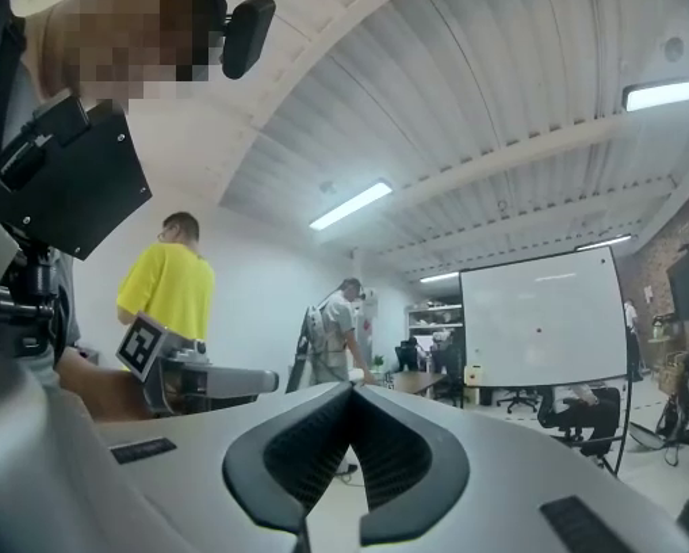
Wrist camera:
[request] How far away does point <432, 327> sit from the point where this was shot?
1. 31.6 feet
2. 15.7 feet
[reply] 2
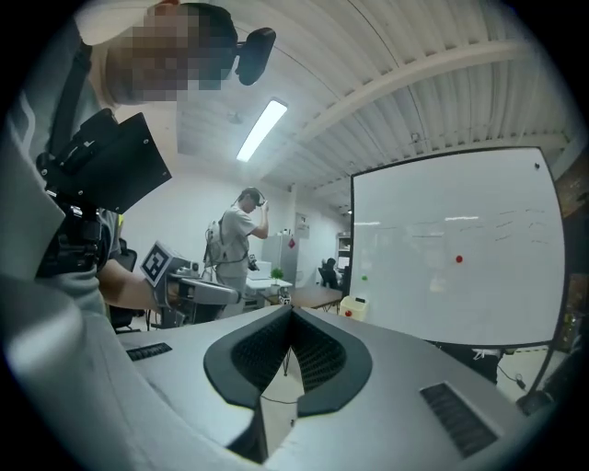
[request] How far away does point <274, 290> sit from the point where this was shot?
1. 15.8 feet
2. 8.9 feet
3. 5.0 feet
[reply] 3
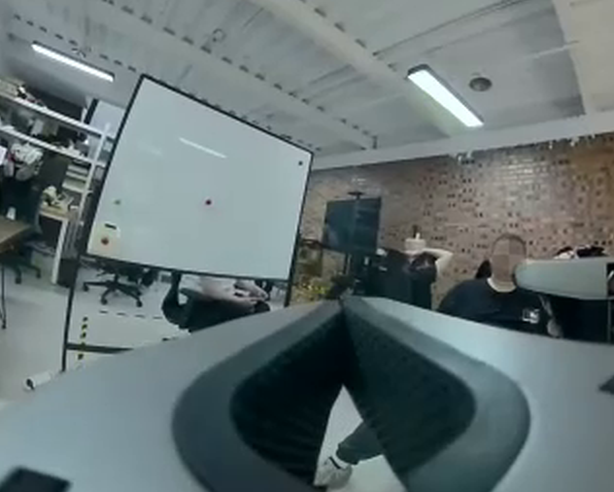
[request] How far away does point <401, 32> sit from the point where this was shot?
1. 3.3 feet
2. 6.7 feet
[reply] 2
